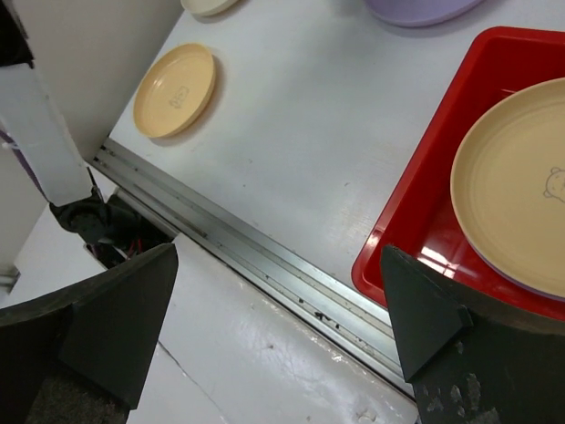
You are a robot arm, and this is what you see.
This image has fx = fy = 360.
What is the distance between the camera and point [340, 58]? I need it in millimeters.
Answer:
Around 516 mm.
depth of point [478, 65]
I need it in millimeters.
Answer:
341 mm.
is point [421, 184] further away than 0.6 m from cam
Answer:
No.
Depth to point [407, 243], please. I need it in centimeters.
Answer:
Close to 37.4 cm.
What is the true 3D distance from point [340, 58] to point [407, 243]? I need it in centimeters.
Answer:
I get 29.8 cm.
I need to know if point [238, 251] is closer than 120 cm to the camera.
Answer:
Yes.
